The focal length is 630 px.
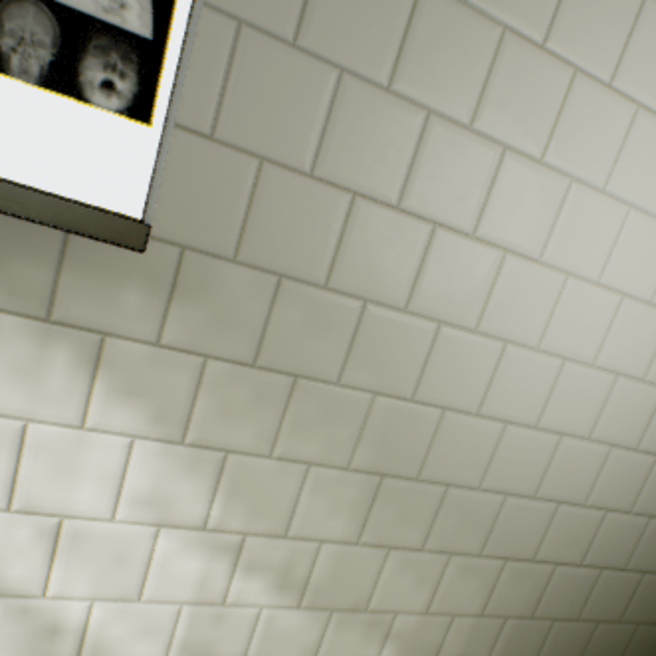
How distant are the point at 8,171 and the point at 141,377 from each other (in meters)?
0.54

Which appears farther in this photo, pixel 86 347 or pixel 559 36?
pixel 559 36

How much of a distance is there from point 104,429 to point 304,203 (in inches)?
29.8

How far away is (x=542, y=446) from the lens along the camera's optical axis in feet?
6.93

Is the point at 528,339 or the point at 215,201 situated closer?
the point at 215,201

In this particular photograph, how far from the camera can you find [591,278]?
6.56ft

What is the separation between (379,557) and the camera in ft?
6.55

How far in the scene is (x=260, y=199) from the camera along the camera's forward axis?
5.22ft

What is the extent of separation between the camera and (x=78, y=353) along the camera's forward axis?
153cm

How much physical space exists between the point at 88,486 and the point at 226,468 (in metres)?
0.36

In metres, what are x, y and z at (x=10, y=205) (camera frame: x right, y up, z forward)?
(-0.62, 0.23, 1.31)

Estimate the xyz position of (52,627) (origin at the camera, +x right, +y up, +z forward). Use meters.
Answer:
(-0.76, -0.83, 1.67)

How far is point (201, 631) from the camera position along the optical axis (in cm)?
183

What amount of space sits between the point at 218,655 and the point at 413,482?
82 centimetres

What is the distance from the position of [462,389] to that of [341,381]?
16.0 inches

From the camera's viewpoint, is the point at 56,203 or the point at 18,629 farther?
the point at 18,629

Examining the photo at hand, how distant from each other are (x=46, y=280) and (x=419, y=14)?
1.07 m

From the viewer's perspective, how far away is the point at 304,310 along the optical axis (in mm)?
1699

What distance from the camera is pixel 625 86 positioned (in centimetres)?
187

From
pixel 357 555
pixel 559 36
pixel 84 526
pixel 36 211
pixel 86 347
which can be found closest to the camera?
pixel 36 211

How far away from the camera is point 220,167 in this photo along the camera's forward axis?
5.06ft

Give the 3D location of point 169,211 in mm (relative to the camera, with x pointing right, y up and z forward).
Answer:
(-365, 259, 1527)

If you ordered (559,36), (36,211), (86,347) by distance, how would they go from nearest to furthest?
(36,211) → (86,347) → (559,36)
